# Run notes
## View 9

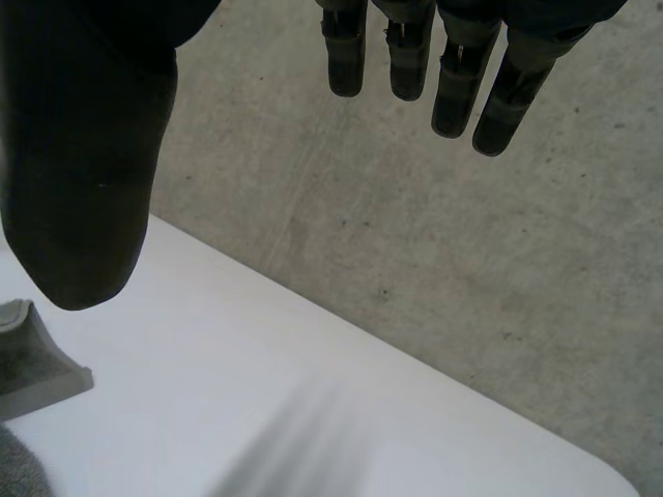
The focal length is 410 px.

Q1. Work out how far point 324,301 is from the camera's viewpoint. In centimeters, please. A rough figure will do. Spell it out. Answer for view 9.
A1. Seventy-two centimetres.

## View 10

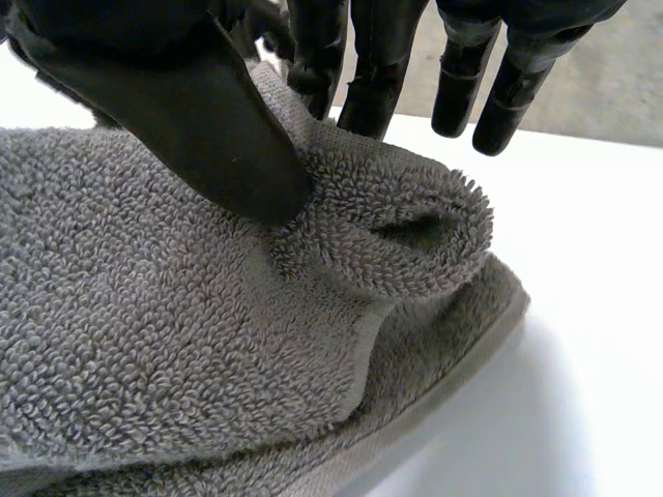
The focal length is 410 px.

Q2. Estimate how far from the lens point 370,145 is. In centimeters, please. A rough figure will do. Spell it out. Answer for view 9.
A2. Sixty-six centimetres.

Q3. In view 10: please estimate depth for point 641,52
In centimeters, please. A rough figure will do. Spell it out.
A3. Fifty-two centimetres.

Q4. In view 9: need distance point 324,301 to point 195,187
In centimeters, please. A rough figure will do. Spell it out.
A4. Thirty-two centimetres.

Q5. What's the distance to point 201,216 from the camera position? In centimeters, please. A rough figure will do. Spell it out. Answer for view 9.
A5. Seventy-seven centimetres.

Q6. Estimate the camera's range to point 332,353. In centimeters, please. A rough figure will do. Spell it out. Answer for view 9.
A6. Fifty-eight centimetres.

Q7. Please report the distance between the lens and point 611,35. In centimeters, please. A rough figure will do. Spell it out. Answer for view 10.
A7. Fifty-three centimetres.

